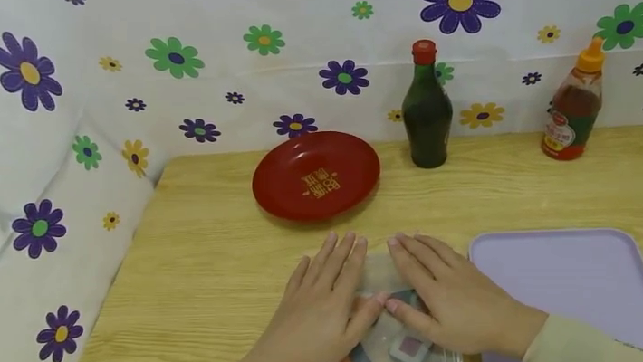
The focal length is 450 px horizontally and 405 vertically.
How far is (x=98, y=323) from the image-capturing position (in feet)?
2.111

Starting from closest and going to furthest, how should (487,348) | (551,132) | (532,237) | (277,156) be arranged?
(487,348) < (532,237) < (551,132) < (277,156)

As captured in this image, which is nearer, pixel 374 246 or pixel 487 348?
pixel 487 348

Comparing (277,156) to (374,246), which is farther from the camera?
(277,156)

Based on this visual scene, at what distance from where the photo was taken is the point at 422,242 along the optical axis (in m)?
0.510

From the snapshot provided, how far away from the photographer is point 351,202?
0.689 metres

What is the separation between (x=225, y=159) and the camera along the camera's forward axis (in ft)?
2.663

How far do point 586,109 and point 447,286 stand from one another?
0.348 meters

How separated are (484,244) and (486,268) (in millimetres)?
37

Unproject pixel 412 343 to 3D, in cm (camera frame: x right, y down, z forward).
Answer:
(10.2, 20.4, 49.2)

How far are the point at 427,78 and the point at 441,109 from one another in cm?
5.5

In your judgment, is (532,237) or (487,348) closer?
(487,348)

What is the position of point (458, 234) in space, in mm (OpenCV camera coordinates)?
(190, 82, 600)

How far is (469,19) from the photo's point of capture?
1.754 ft

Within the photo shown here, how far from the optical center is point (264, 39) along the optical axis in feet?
2.001

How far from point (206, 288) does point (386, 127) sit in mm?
375

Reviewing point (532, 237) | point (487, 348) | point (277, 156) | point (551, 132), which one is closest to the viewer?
point (487, 348)

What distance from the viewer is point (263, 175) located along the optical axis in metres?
0.741

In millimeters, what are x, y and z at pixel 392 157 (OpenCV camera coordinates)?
(117, -43, 723)

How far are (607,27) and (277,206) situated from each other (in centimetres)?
53.2

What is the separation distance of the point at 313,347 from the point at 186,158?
513 millimetres

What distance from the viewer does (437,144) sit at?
0.655 m

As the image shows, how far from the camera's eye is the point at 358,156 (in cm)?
72.0
